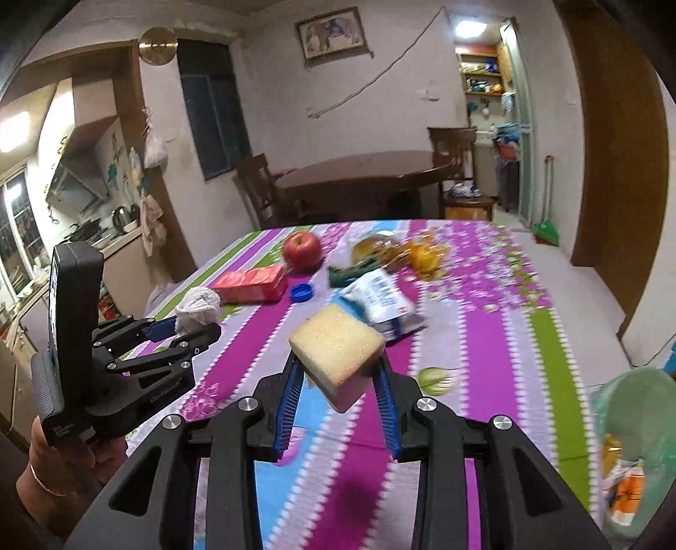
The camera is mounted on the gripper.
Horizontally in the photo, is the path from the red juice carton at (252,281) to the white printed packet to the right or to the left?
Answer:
right
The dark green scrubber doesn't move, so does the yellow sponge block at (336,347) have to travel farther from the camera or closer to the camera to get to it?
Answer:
farther
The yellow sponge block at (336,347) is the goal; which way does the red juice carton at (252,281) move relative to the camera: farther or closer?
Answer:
closer
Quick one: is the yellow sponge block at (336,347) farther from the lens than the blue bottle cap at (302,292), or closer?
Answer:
closer
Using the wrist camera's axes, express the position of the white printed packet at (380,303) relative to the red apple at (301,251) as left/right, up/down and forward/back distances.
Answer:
right by 4.7 in, down by 3.4 in, back by 6.0 in
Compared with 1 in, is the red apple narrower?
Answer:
no
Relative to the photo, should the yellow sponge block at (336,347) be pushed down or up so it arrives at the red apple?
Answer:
up
